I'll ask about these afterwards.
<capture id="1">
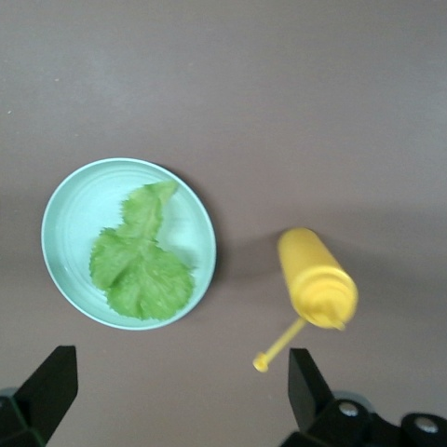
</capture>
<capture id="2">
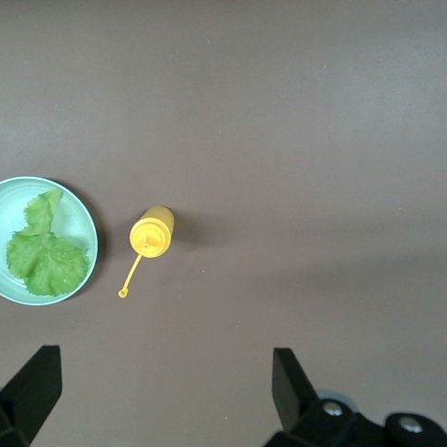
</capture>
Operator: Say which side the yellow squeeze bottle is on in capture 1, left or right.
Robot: right
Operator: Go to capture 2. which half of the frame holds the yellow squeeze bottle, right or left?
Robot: left
